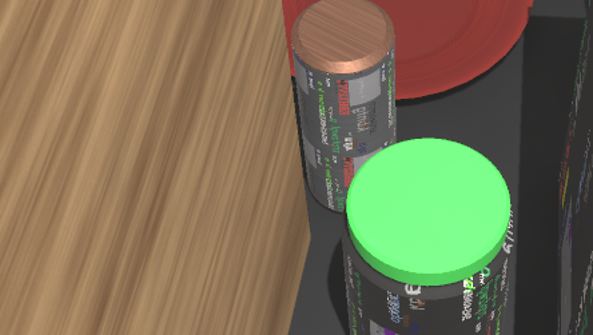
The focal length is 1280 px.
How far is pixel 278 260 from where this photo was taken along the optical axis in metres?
0.65

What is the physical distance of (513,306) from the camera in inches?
27.74

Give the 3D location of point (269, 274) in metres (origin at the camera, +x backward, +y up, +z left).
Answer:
(-0.631, -0.053, 0.013)

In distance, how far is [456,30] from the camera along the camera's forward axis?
2.697ft

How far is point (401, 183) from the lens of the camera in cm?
60.2

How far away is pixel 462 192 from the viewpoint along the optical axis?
596mm

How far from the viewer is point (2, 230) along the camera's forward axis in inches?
11.96

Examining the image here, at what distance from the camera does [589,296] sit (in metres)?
0.53

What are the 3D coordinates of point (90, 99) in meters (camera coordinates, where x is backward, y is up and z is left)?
(-0.352, 0.018, 0.056)

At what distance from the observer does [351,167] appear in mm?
708

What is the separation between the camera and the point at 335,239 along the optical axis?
2.426ft
